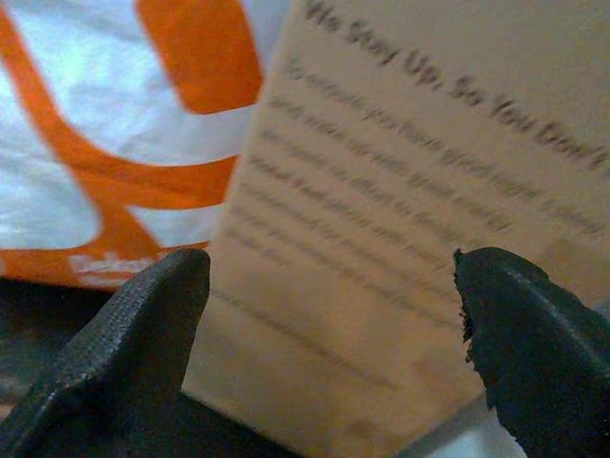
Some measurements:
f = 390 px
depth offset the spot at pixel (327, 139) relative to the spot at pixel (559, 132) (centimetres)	2.4
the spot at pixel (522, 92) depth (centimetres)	12.2
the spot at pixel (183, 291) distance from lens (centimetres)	8.3
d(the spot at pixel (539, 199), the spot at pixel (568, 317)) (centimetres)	8.5
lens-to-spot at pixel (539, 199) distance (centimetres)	13.8
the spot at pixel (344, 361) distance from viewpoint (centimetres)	21.1
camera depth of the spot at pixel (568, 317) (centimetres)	6.7
